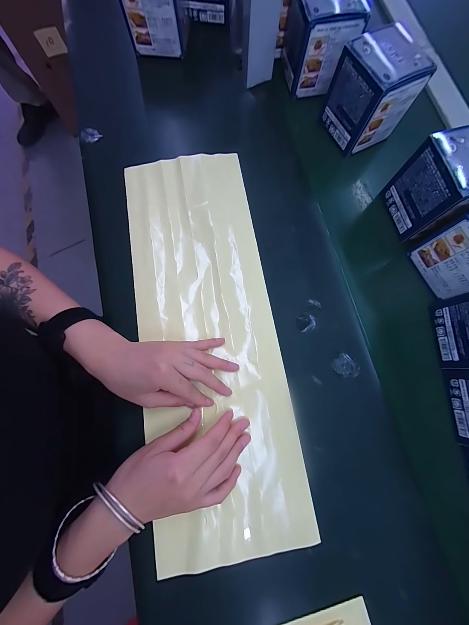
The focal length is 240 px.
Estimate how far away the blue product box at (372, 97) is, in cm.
32.1
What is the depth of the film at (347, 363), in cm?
28.8
